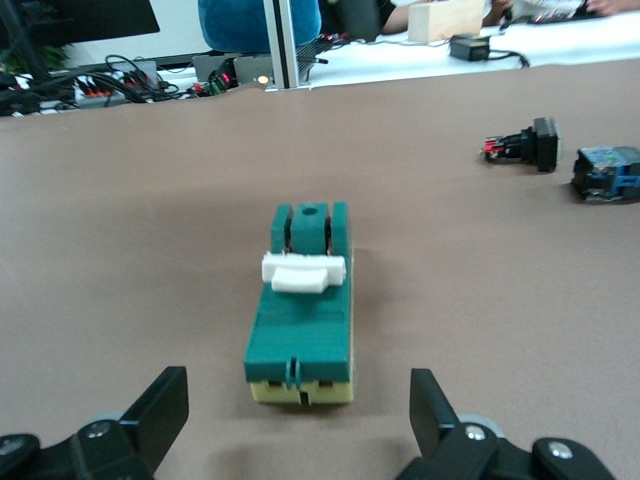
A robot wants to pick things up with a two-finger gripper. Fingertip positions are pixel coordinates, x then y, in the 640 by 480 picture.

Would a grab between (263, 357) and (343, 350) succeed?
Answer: No

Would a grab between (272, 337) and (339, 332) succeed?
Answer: No

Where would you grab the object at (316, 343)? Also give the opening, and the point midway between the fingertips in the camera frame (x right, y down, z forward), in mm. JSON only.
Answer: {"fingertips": [[238, 343], [373, 341]], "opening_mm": 65, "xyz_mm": [-9, 46, 183]}

